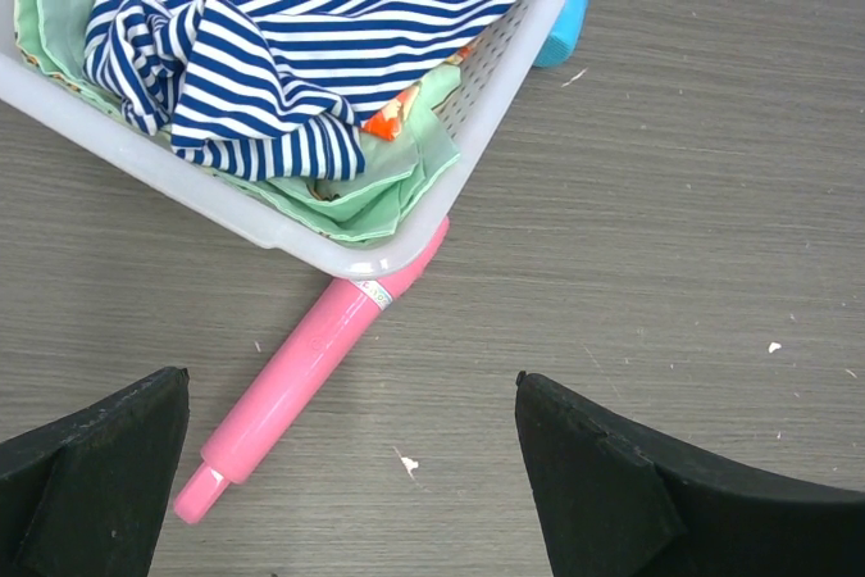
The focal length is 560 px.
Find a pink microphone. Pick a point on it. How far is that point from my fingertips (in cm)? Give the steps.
Where the fingertips would meet: pixel (350, 377), depth ≈ 14.9 cm
Pink microphone: pixel (310, 372), depth ≈ 31.9 cm
Ahead = object depth - fingertip depth = 31.9 - 14.9 = 17.0 cm
Right of the fingertips ≈ -2.6 cm
Down from the fingertips ≈ 1.7 cm
Total distance = sqrt(ahead^2 + right^2 + down^2) = sqrt(17.0^2 + (-2.6)^2 + 1.7^2) = 17.3 cm
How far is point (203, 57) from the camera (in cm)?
24.2
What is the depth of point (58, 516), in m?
0.084
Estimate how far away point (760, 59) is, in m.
0.411
